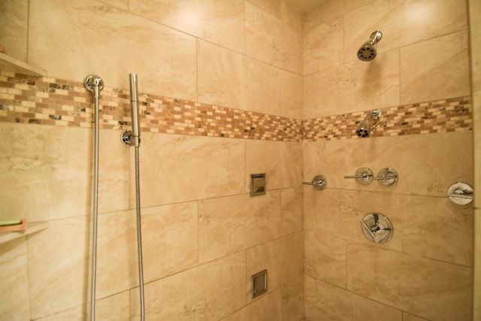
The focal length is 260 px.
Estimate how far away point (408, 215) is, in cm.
131.5
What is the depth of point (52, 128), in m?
0.872
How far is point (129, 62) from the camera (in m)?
0.999
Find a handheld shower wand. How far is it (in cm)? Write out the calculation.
Pixel: (134, 110)
Edges: (132, 74), (137, 146)
Span in pixels = sqrt((137 - 132)^2 + (146 - 74)^2) = 72 px
Real span: about 26.3 cm
Distance from the camera = focal length * real span / span in pixels = 260 * 26.3 / 72 = 95.0 cm
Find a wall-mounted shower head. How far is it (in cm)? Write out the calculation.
Pixel: (370, 47)
Edges: (362, 60), (379, 31)
Span in pixels = sqrt((379 - 362)^2 + (60 - 31)^2) = 34 px
Real span: about 17.1 cm
Distance from the camera = focal length * real span / span in pixels = 260 * 17.1 / 34 = 130.8 cm
